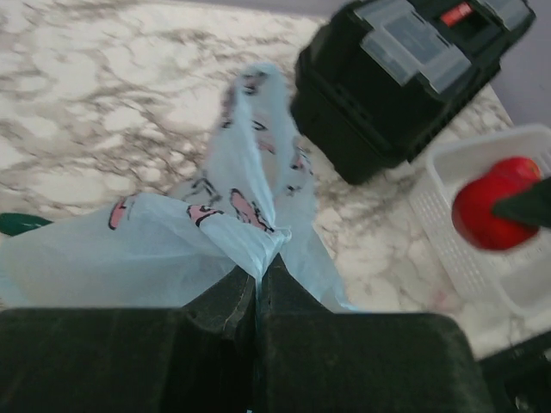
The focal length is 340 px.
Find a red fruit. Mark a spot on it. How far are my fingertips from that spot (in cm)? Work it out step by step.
Where the fingertips would meet: pixel (263, 253), depth ≈ 14.9 cm
Red fruit: pixel (491, 232), depth ≈ 29.2 cm
Ahead = object depth − fingertip depth = 29.2 − 14.9 = 14.3 cm
Right of the fingertips ≈ 19.3 cm
Down from the fingertips ≈ 0.1 cm
Distance = √(ahead² + right² + down²) = √(14.3² + 19.3² + 0.1²) = 24.0 cm
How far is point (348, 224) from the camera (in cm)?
52.8
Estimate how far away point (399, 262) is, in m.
0.528
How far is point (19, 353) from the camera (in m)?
0.031
